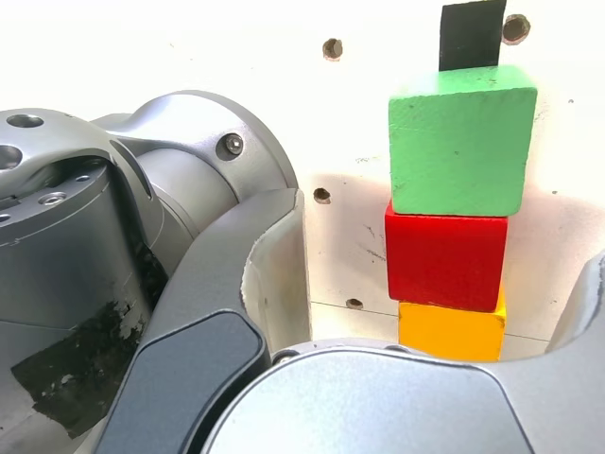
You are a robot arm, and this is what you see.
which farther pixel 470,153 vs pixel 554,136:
Pixel 554,136.
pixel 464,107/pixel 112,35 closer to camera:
Pixel 464,107.
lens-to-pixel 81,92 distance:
20.4 centimetres.
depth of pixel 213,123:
16.8 centimetres.
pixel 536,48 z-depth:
12.5 centimetres.
